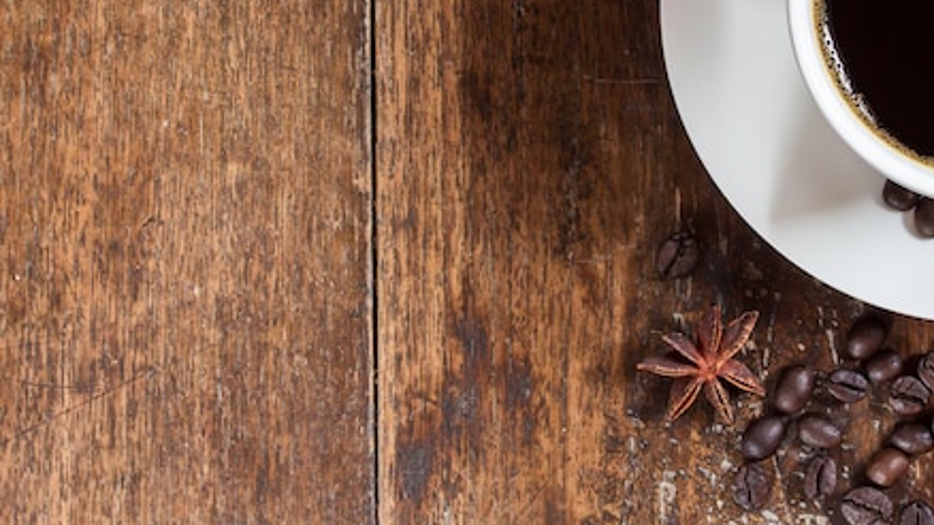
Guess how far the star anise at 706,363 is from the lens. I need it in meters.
0.590 m

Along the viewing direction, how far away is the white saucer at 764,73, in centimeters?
54.9 cm

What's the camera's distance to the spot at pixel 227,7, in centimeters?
59.6 cm

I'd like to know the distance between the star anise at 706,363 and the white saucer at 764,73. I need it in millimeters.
84 mm

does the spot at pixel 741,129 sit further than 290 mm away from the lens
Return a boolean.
true

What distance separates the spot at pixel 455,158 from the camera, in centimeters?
59.7 cm

